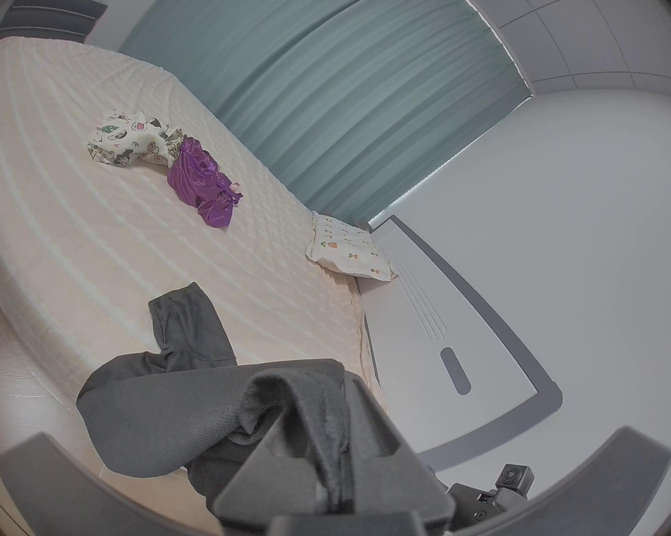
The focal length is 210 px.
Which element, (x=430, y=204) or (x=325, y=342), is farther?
(x=430, y=204)

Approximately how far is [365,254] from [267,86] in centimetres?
157.2

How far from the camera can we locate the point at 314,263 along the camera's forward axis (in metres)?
0.93

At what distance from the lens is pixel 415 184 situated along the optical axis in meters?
1.76

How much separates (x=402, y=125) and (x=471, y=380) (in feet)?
5.99

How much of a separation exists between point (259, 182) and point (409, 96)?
4.724 feet

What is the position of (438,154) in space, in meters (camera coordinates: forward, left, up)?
(1.613, -0.917, 1.011)

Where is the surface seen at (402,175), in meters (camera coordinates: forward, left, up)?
(1.720, -0.593, 0.813)

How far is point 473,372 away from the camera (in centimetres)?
44.9

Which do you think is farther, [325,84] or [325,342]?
[325,84]

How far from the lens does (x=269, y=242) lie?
720mm

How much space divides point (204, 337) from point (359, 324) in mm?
661

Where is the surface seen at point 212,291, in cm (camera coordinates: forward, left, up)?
(39.4, 25.4, -4.8)

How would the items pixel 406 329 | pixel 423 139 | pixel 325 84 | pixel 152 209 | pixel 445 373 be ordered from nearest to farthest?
pixel 152 209
pixel 445 373
pixel 406 329
pixel 325 84
pixel 423 139

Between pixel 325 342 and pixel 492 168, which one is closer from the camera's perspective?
pixel 325 342

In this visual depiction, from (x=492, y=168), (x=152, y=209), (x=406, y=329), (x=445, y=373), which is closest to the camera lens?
(x=152, y=209)

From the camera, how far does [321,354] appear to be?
1.820 ft

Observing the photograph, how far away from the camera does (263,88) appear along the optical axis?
51.41 inches

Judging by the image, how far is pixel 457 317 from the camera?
606 mm

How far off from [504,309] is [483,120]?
1.95 meters

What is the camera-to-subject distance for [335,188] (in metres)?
1.76

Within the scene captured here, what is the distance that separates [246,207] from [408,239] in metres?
0.85

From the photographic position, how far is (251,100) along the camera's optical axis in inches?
52.97
